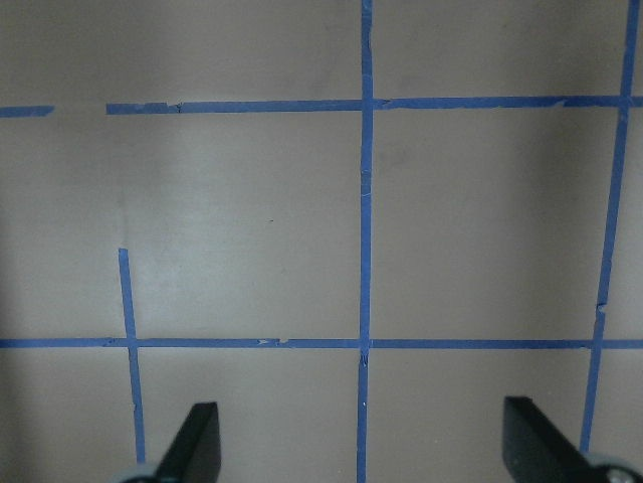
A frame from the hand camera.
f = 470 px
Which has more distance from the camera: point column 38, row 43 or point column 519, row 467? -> Looks like point column 38, row 43.
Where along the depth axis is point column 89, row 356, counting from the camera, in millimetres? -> It's 502 mm away.
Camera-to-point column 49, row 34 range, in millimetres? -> Roughly 437 mm from the viewpoint.
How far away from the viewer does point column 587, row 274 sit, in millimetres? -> Approximately 465 mm.
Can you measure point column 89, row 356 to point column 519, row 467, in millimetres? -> I get 484 mm.
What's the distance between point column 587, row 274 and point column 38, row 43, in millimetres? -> Approximately 576 mm.
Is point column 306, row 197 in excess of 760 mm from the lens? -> No
